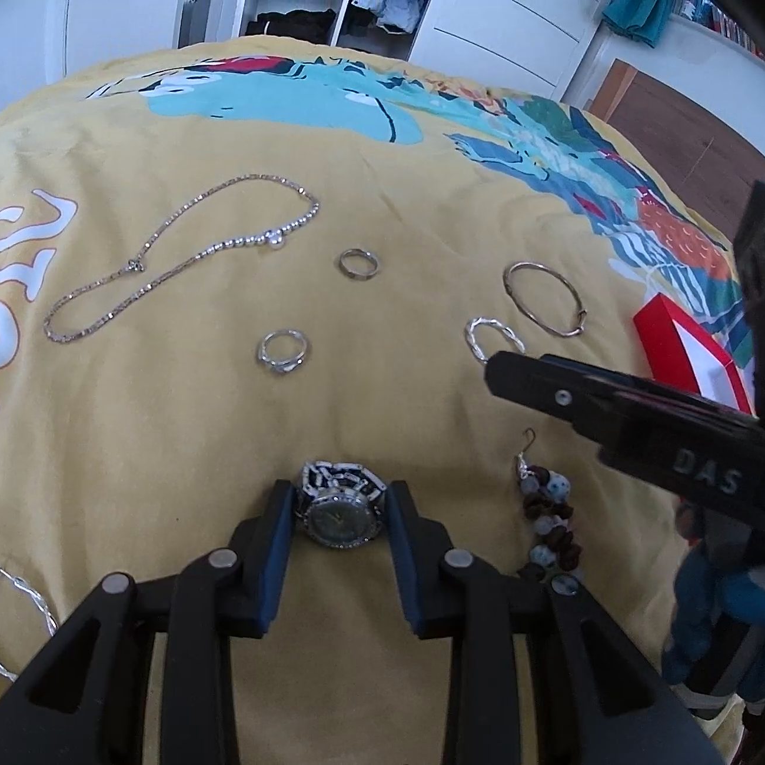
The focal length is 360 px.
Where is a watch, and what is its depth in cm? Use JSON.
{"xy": [341, 495], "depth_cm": 10.9}
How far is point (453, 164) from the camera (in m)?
0.284
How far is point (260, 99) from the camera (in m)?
0.289
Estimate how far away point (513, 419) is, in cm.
14.9
